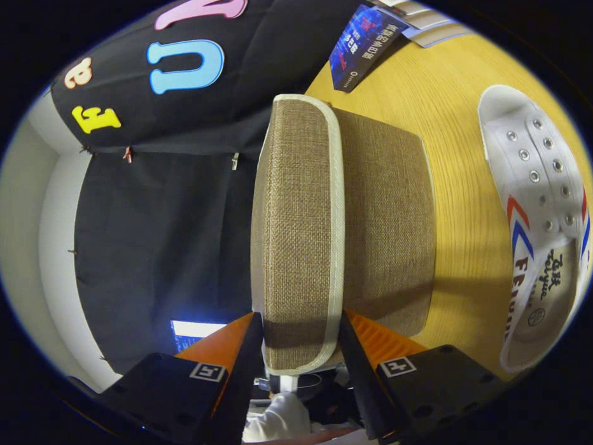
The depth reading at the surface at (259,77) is 60.5 centimetres.
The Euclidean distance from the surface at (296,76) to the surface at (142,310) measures 163.4 centimetres.
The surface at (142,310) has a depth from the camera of 94.2 centimetres.
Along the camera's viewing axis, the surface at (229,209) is 114.2 centimetres out.
